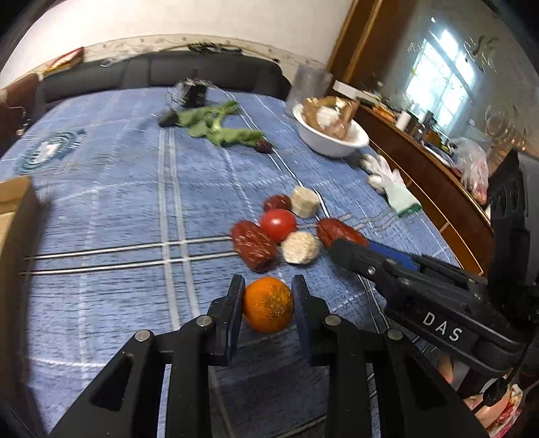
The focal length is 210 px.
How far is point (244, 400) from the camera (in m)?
0.090
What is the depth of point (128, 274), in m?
0.122
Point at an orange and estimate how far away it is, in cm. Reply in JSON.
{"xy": [268, 304], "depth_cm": 10.2}
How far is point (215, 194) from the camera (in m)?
0.198
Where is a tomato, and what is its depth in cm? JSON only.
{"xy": [278, 224], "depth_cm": 16.7}
